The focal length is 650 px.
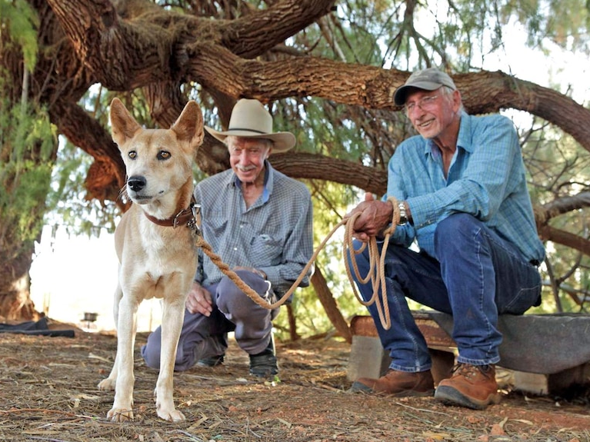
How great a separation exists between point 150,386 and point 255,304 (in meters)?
0.81

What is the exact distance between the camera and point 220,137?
4.74 metres

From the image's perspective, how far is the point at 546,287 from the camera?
24.5 feet

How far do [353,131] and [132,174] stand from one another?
409 centimetres

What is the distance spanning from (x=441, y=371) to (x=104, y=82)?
3423mm

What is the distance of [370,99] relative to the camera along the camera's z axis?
5.00m

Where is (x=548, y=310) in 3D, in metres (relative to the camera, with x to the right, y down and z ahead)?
(3.13, 1.10, 8.04)

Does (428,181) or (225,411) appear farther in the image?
(428,181)

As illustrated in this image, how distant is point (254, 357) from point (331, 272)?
9.26 feet

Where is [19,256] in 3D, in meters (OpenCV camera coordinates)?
(-2.65, 0.34, 6.23)

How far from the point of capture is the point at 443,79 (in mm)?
3865

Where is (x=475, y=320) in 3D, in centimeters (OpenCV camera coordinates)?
(94, 52, 339)

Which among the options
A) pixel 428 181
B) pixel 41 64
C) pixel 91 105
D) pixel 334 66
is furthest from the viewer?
pixel 91 105

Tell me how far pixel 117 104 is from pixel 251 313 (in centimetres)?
163

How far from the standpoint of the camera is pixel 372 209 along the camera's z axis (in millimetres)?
3400

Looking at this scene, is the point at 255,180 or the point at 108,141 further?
the point at 108,141

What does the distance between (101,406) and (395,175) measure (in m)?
2.22

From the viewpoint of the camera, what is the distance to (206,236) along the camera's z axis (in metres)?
4.47

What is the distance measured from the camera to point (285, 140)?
180 inches

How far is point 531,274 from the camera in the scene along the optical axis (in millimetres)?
3786

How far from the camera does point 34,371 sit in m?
3.64

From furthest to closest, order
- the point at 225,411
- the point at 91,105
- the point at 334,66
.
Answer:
the point at 91,105 → the point at 334,66 → the point at 225,411
